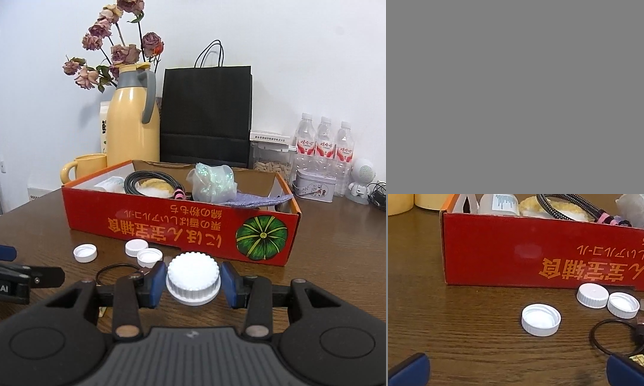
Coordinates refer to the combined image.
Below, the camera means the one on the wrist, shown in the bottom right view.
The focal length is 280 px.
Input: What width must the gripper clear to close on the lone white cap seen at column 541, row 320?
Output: It measures about 3.0 centimeters.
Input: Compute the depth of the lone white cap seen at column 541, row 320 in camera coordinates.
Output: About 20.9 centimeters.
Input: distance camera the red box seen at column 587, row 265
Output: 25.0 centimeters.
